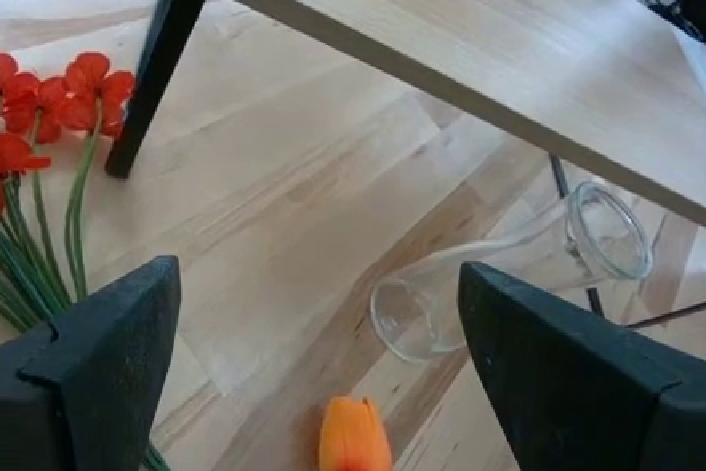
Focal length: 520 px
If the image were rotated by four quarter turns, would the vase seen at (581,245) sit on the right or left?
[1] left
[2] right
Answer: [2] right
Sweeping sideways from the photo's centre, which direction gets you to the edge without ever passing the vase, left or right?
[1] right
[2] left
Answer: [2] left
